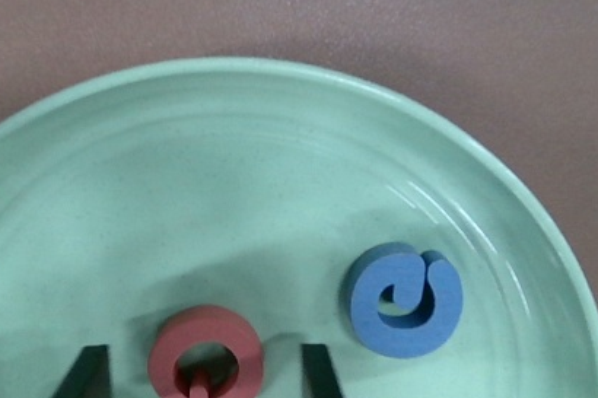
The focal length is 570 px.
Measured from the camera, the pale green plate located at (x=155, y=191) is 16cm away.
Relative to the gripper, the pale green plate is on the left.
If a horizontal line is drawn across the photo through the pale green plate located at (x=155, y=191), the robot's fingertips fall below it.
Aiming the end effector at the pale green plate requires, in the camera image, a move up.
